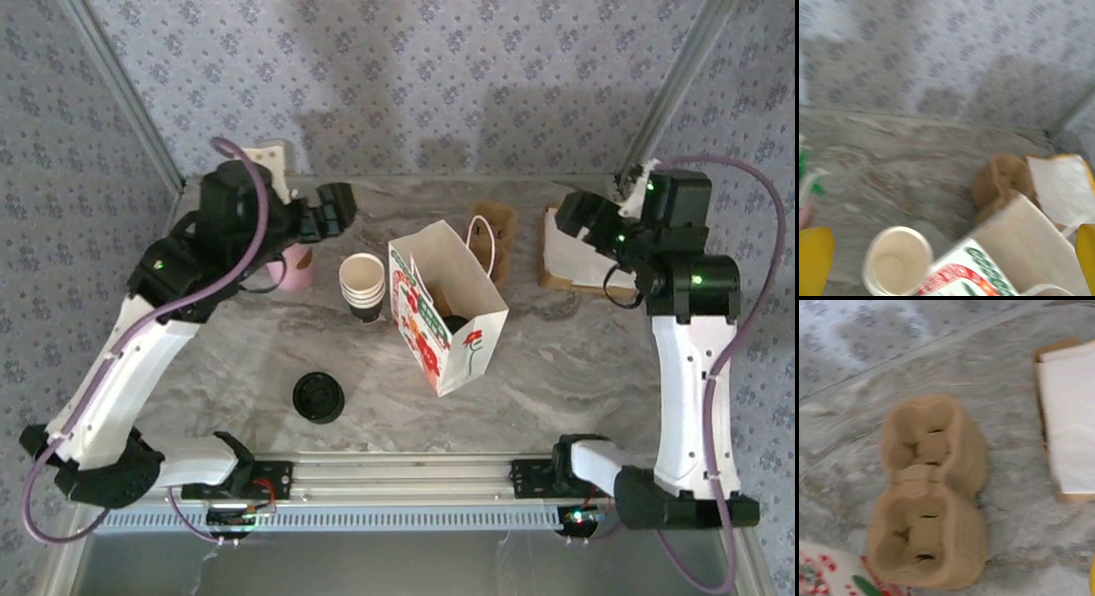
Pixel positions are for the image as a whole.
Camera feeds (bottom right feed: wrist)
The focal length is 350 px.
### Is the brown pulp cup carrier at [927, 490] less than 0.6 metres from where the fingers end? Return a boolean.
True

